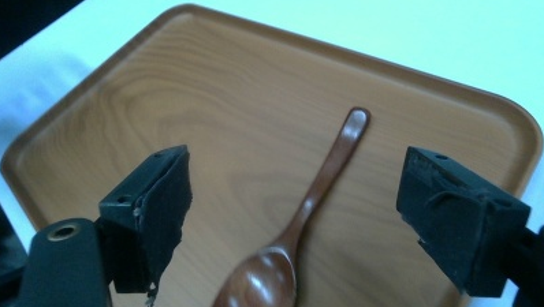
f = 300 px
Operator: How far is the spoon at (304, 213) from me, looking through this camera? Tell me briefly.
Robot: 19.4 cm or so.
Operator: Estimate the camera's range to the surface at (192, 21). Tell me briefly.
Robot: Maybe 34.8 cm.
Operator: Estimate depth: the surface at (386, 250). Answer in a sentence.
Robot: The camera is 17.3 cm from the surface at (386, 250).
